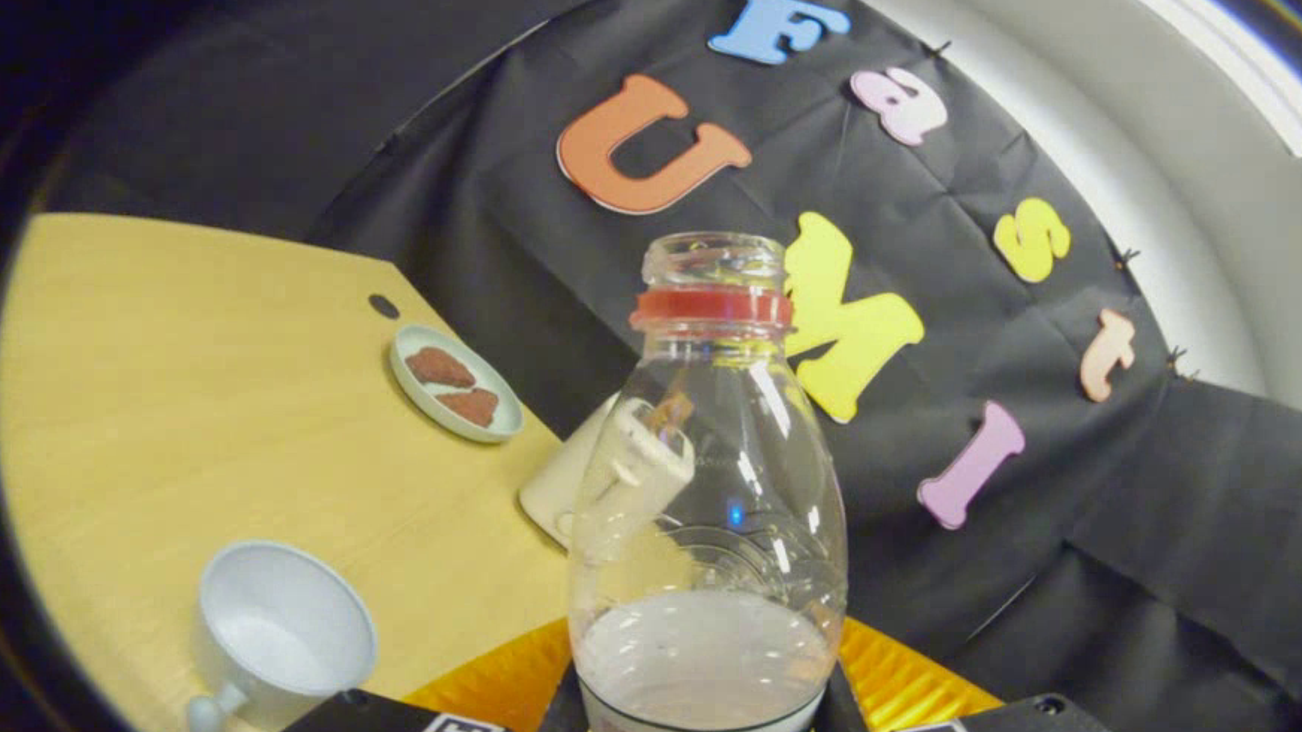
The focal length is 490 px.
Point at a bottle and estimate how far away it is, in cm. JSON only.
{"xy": [708, 511], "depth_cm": 8.2}
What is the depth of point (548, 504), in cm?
45.4
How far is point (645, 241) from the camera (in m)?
0.771
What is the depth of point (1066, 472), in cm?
96.3
